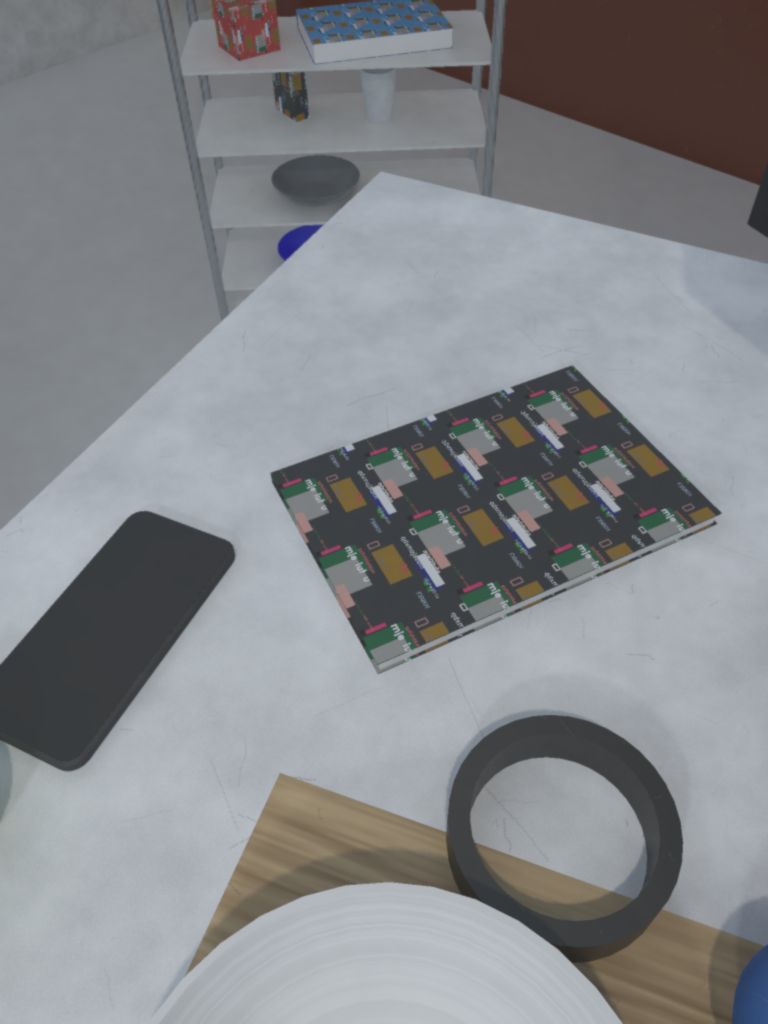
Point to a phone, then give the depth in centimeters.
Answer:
(106, 637), 42.3 centimeters

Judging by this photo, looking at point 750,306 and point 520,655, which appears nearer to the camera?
point 520,655

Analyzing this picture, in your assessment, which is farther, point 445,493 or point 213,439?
point 213,439

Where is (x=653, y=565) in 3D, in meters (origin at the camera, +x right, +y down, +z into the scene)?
(0.146, 0.029, 0.455)

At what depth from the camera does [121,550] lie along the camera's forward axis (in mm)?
459

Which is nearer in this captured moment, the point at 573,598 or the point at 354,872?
the point at 354,872

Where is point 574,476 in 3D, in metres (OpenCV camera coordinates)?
(0.110, -0.021, 0.486)

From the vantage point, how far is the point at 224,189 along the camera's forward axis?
174.3 cm

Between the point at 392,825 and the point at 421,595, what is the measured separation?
11.6cm

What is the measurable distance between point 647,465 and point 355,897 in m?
0.302

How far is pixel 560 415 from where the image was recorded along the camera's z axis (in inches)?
20.46

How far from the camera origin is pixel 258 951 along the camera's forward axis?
0.293 meters

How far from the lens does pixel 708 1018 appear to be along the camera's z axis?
0.316 meters

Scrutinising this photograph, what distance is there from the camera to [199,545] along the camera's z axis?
0.460m

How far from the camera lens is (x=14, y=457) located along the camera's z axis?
1655 mm

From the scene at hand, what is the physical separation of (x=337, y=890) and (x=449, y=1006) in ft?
0.204

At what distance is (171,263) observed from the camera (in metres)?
2.092

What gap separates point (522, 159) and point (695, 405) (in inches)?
82.54
